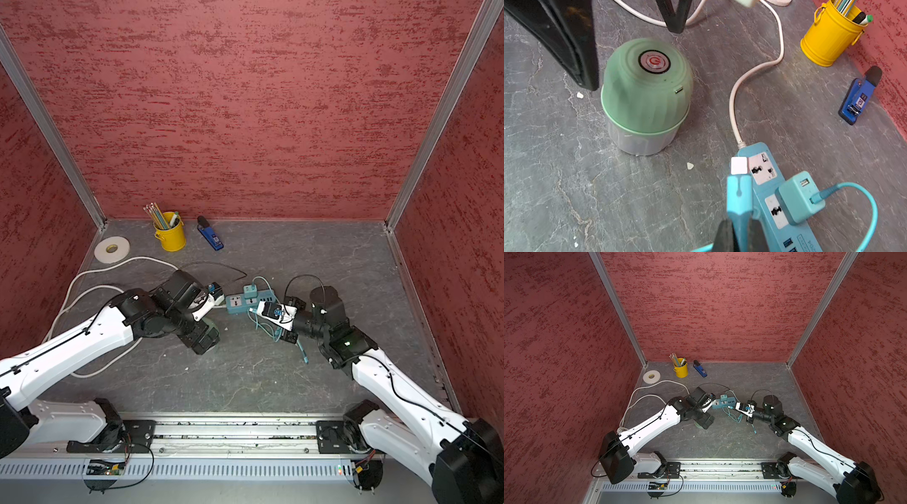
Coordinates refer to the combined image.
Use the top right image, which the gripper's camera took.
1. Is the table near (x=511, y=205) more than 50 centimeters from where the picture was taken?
No.
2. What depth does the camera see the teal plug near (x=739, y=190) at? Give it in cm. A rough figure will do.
10 centimeters, roughly.
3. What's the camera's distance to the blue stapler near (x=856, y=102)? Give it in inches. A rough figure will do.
Close to 17 inches.
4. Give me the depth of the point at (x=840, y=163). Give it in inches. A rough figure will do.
15 inches.
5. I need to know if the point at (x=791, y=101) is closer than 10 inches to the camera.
No.
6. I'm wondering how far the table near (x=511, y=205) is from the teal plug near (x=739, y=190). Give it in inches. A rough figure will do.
About 10 inches.
